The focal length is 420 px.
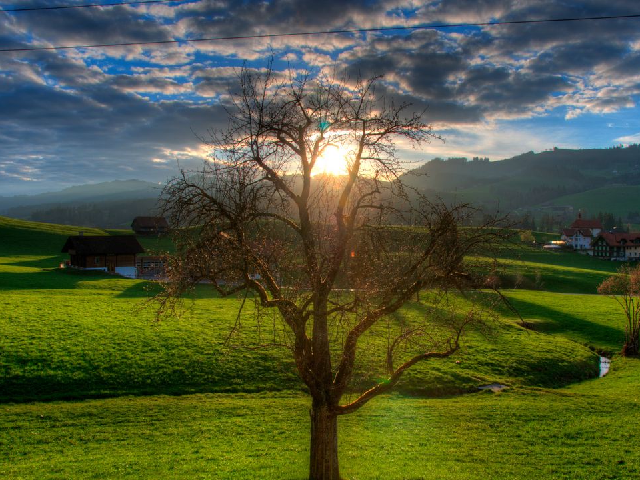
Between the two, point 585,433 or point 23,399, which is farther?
point 23,399

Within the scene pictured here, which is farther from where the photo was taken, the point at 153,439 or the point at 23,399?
the point at 23,399

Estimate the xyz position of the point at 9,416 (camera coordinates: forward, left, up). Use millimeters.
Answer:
(18601, 12722, -7281)

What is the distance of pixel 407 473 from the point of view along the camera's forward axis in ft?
44.9

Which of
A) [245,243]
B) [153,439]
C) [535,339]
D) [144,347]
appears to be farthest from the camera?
[535,339]

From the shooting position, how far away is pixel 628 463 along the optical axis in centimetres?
1421

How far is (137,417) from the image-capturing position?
18719mm

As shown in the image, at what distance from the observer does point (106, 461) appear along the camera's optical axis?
583 inches

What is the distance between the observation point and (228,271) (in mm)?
10633

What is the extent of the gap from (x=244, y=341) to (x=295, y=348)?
19.7 meters

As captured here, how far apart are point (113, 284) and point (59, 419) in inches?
1530

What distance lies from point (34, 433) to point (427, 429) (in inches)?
610

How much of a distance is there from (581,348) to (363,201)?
3097 centimetres

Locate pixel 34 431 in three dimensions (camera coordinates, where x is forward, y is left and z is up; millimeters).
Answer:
(17310, 10955, -7379)

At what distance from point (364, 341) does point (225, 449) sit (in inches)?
635

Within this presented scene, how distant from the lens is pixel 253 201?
9949 millimetres

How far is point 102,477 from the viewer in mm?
13791

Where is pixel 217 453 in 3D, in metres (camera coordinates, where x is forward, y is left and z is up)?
(15.55, 3.68, -7.70)

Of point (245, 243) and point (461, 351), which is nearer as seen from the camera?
point (245, 243)

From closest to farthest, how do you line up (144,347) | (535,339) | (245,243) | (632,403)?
(245,243)
(632,403)
(144,347)
(535,339)

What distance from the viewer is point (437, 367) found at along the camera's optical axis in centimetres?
2595

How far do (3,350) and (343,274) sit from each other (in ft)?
77.0

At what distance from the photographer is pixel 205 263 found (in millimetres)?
10368
